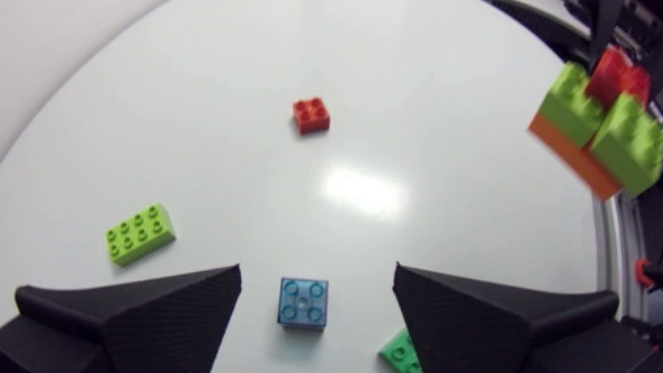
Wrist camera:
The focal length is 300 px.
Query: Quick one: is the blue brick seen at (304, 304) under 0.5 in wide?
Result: No.
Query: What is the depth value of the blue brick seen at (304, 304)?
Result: 7.1 in.
